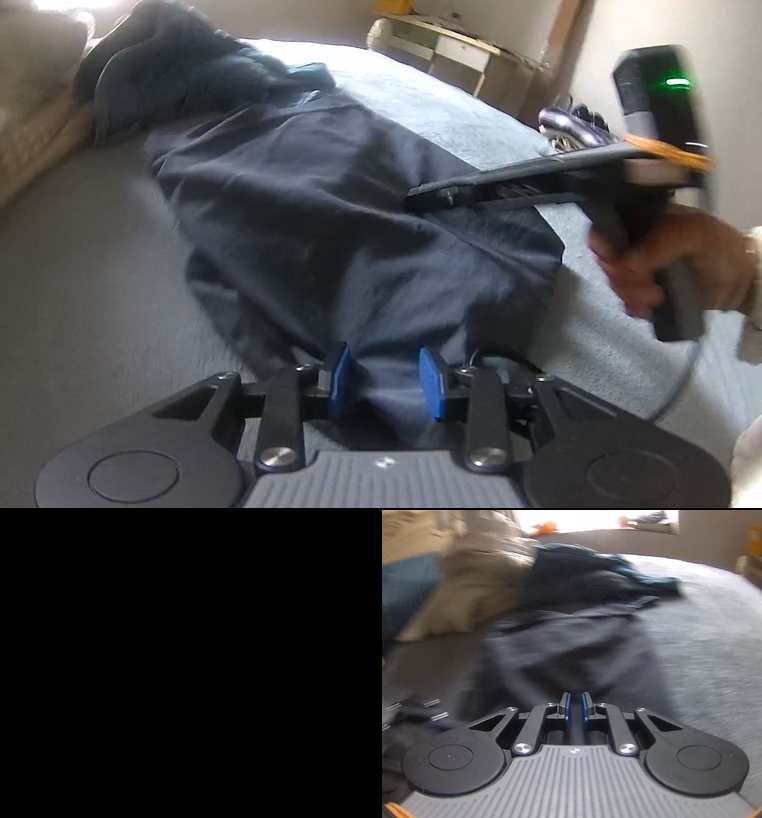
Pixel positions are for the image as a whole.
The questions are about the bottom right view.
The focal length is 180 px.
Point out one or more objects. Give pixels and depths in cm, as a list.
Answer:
- sill [655, 528]: 116.1 cm

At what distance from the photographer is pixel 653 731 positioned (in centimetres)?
6.5

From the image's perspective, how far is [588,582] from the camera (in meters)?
0.335

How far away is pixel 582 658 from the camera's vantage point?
0.555 ft

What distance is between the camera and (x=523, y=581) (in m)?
0.323

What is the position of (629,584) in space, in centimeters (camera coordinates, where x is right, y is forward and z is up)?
(11.4, 34.7, 15.6)

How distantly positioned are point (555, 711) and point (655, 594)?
14.28 inches

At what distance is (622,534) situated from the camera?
1.238 meters

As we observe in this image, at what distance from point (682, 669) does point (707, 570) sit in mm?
712

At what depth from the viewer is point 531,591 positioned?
0.332 m

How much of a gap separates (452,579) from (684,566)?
2.679 ft

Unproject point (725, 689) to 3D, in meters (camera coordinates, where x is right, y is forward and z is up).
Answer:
(0.178, 0.153, -0.039)

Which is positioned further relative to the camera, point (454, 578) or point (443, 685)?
point (454, 578)

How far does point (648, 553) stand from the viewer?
1.283 metres

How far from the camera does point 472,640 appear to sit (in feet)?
0.986

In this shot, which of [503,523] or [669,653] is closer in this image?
[669,653]

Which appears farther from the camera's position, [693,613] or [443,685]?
[693,613]

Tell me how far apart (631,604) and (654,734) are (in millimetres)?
295
